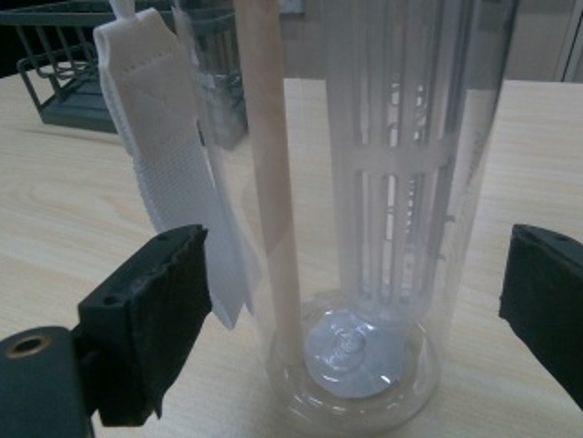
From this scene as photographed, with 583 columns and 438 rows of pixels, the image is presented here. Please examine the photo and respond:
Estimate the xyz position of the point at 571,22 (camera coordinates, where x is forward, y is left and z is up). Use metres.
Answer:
(1.204, -0.899, 0.630)

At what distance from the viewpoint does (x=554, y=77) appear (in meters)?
1.317

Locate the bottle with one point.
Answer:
(361,199)

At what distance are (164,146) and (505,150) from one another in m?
0.280

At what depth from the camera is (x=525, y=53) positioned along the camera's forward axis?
1325mm

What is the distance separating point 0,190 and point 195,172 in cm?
26.8

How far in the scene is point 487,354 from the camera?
15.8cm

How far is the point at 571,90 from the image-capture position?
0.399 meters

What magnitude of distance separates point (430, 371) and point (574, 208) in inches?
6.48

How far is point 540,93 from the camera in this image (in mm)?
396

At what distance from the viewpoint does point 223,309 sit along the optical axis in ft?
0.466

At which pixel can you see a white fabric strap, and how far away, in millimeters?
(172,145), 118 millimeters

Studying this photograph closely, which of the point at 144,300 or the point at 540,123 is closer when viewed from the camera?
the point at 144,300

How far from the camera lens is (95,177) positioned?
32.1cm

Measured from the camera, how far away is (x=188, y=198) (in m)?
0.128

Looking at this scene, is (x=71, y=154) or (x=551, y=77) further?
(x=551, y=77)

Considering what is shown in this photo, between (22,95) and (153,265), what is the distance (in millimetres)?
583

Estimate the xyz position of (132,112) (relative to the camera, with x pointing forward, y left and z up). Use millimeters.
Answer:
(103, 40, 27)

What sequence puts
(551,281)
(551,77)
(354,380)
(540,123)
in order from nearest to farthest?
1. (551,281)
2. (354,380)
3. (540,123)
4. (551,77)
